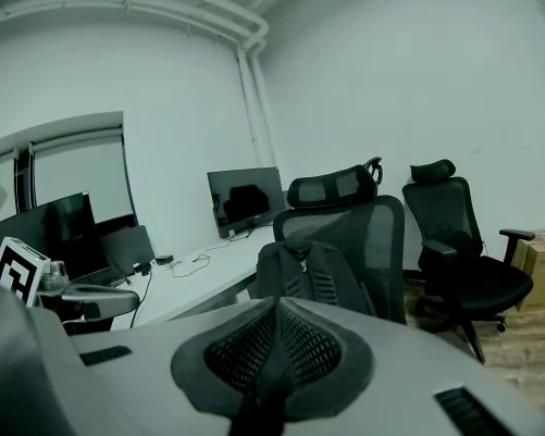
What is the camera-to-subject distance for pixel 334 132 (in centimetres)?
139.9

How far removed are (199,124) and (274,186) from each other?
2.823ft

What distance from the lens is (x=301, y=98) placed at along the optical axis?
1504 mm

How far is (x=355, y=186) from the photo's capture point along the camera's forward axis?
654mm

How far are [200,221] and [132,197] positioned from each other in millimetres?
517

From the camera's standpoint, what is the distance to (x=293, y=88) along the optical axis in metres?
1.53

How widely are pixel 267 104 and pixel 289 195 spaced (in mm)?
1593

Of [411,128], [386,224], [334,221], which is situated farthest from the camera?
[411,128]

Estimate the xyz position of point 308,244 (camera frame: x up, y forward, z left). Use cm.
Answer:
(-9.7, 59.4, -13.3)

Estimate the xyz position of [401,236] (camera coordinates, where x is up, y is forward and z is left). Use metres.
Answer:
(-0.069, 0.516, -0.483)

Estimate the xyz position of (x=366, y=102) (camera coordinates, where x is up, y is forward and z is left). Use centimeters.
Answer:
(102.8, 116.1, -82.7)

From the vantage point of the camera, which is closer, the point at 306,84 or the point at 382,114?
the point at 382,114

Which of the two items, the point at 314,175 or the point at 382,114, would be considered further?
the point at 314,175

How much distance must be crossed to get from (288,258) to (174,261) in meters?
0.81

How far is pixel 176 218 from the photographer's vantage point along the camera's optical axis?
3.591 feet

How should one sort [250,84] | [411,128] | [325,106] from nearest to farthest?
[411,128], [325,106], [250,84]

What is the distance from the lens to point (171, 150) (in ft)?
3.56

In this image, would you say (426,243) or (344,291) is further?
(426,243)

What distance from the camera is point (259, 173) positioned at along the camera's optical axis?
131.0 cm

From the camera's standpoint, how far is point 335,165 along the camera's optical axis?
1.47 meters

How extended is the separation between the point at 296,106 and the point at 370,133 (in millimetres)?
831

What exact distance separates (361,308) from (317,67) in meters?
2.05

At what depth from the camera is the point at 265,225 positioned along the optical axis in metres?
1.43
